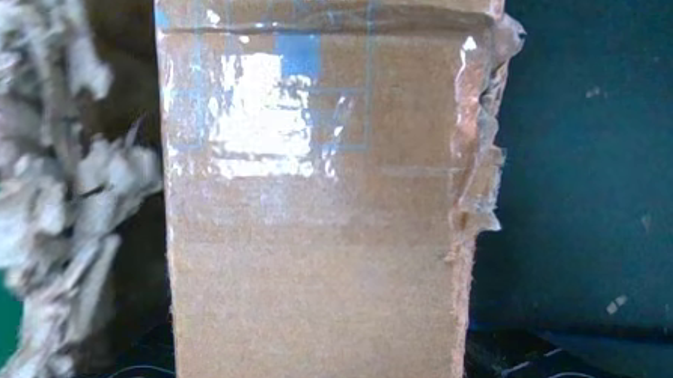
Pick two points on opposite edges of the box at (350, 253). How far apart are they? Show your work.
Actual span ≈ 5.3 cm
Opposite edges: (167, 253), (472, 253)
Span in the image = 472 − 167 = 305 px
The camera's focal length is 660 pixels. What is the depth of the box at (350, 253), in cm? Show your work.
Depth = focal length × actual span ÷ span in the image = 660 × 5.3 ÷ 305 = 11.5 cm
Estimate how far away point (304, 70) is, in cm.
10.6
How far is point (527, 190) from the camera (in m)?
0.298
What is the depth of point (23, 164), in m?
0.124
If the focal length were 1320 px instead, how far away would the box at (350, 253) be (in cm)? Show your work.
Depth = focal length × actual span ÷ span in the image = 1320 × 5.3 ÷ 305 = 22.9 cm
